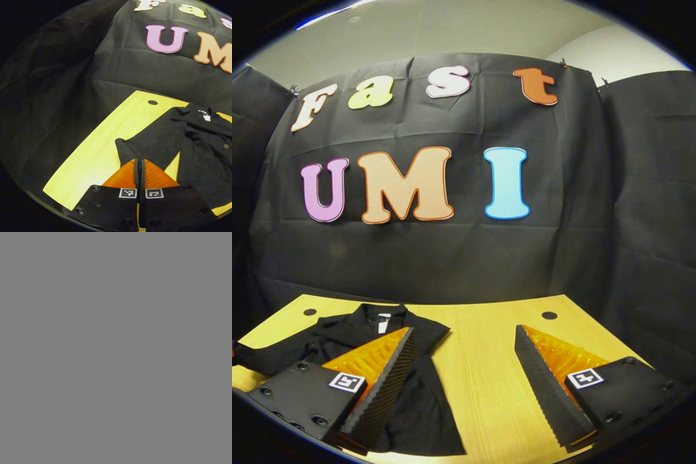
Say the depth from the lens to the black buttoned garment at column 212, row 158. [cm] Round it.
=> approx. 16 cm
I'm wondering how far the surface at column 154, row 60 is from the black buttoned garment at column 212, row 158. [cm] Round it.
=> approx. 69 cm
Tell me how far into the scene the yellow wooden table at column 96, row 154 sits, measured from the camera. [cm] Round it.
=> approx. 23 cm
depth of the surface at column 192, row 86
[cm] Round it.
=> approx. 49 cm
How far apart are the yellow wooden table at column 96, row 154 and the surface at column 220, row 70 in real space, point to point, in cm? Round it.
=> approx. 80 cm
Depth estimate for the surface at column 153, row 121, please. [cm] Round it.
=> approx. 34 cm
